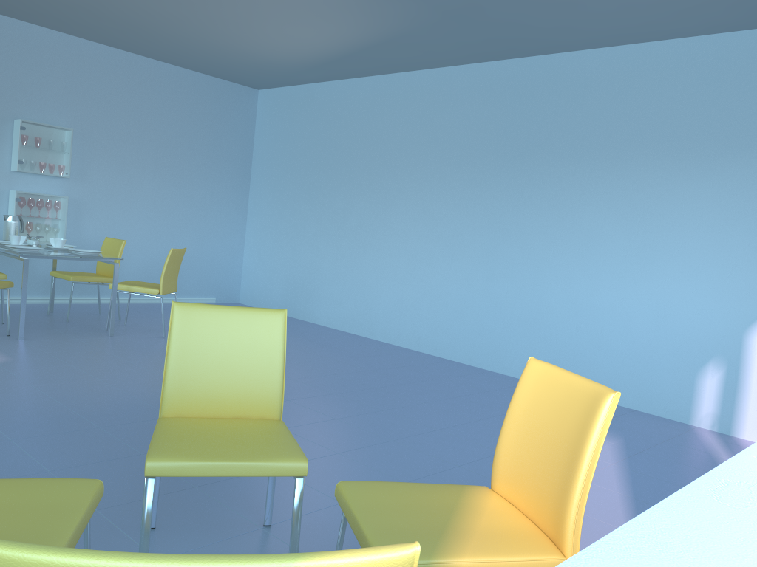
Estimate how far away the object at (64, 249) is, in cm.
512.7
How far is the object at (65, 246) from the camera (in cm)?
540.8
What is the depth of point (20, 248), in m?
4.727
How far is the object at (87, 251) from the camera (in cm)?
507.2
